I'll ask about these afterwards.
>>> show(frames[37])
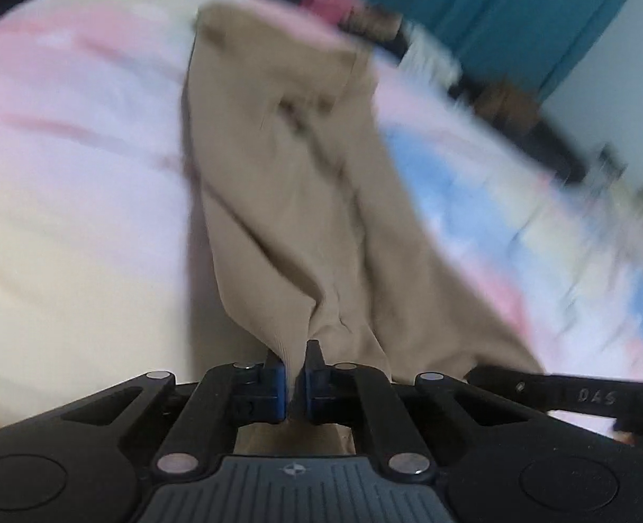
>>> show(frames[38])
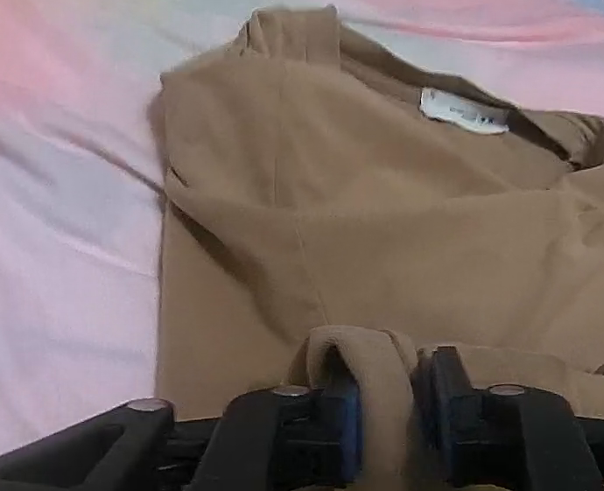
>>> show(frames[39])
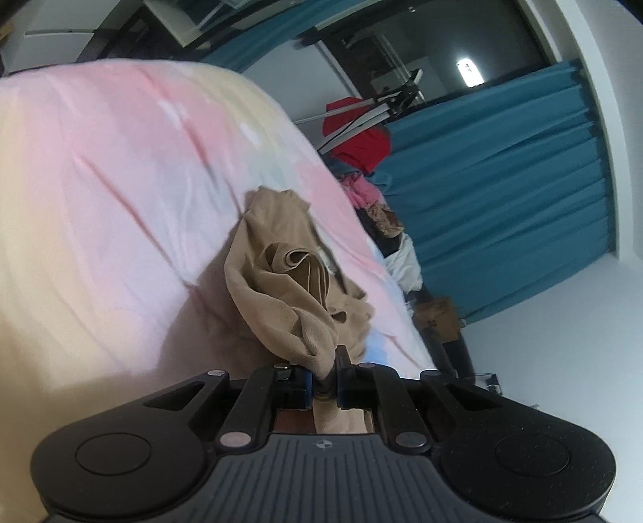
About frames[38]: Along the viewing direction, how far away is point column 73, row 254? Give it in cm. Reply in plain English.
Measured from the camera, point column 73, row 254 is 26.3 cm away.
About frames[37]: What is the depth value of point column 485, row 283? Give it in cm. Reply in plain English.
Relative to the camera, point column 485, row 283 sits at a depth of 46.8 cm.
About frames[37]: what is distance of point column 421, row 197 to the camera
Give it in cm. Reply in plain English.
In camera coordinates, point column 421, row 197 has a depth of 51.1 cm.
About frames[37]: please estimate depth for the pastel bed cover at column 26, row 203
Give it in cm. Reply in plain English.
The pastel bed cover at column 26, row 203 appears at a camera distance of 19.8 cm.
